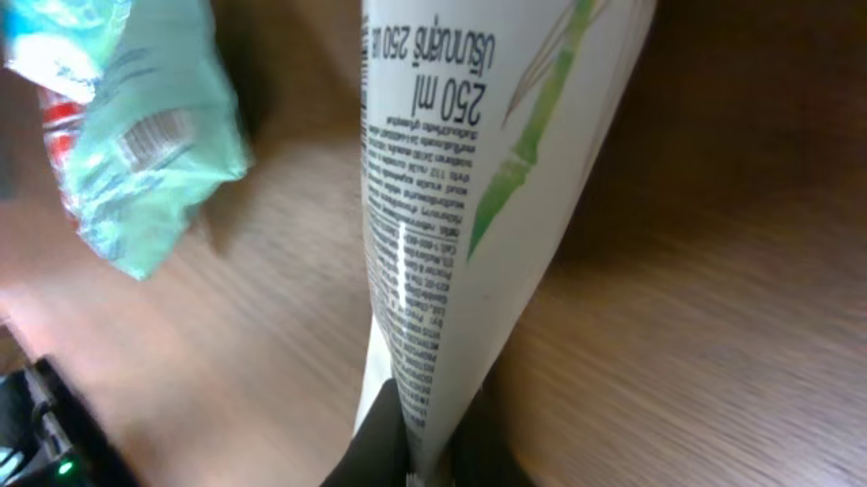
Q1. If you cut out the green packet at (157, 150) and the tube at (495, 75) and pasted them in a row keeping their left-to-right order, which would be leftmost, the tube at (495, 75) or the green packet at (157, 150)?
A1. the green packet

Q2. Would the horizontal pixel coordinate of the centre be smaller than that of the green packet at (157, 150)?
A2. no

